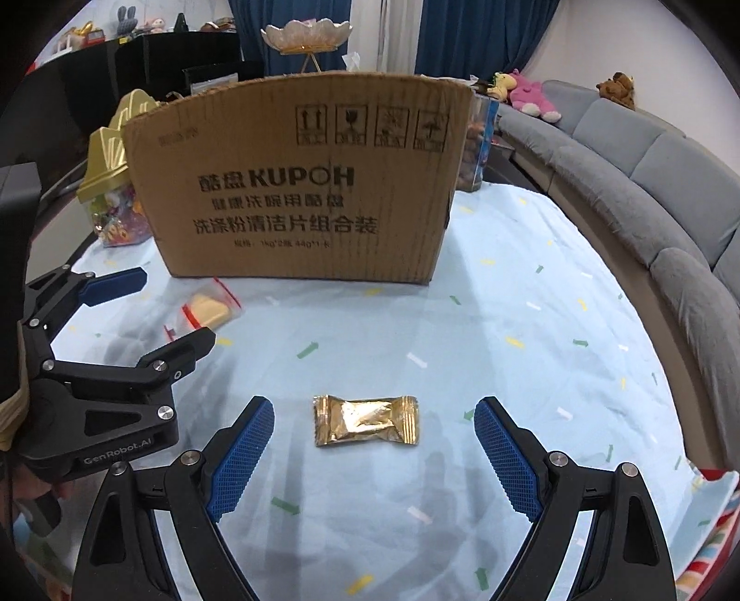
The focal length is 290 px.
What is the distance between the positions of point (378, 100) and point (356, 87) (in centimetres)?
1.3

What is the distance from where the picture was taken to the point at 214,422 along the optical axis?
0.142 meters

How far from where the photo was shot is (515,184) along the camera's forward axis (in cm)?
41.6

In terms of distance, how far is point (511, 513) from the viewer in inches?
4.53

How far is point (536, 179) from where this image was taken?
1156 millimetres

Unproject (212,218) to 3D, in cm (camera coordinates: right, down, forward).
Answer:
(-11.4, -7.0, 16.9)

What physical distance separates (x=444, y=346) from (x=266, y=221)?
0.480 feet

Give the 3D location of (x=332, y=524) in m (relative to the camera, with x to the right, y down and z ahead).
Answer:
(-0.021, 0.103, 0.114)

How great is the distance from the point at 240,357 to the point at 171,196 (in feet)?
0.414

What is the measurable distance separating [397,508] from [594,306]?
25.5 cm

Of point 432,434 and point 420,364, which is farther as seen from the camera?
point 420,364

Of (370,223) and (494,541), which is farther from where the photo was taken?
(370,223)

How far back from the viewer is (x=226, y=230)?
0.583 ft

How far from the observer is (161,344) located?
170mm

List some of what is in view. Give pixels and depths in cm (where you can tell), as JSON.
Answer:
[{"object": "clear packet", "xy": [209, 312]}, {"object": "gold foil snack packet", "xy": [364, 421], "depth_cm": 14.6}, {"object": "grey sofa", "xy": [648, 194]}, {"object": "gold lid", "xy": [110, 186]}, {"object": "tall cardboard box", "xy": [300, 186], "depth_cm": 15.5}]

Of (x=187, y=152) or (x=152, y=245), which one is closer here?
(x=187, y=152)

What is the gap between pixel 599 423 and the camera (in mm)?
146

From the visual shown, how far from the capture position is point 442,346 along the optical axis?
0.186 metres
